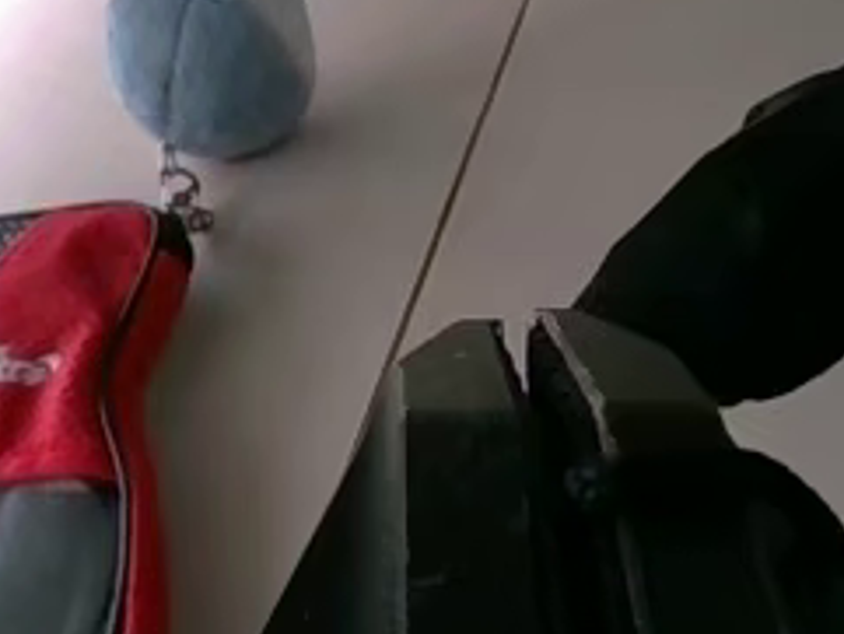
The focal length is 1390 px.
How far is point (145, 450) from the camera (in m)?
0.35
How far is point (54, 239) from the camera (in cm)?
40.4
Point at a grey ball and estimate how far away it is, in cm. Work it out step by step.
Position in the image: (208, 33)
Endpoints: (106, 36), (313, 36)
Size in pixels = 313 - 106 = 207 px
True size: about 6.6 cm
Depth = focal length * true size / size in pixels = 1390 * 6.6 / 207 = 44.3 cm
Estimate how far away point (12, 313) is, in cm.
38.4
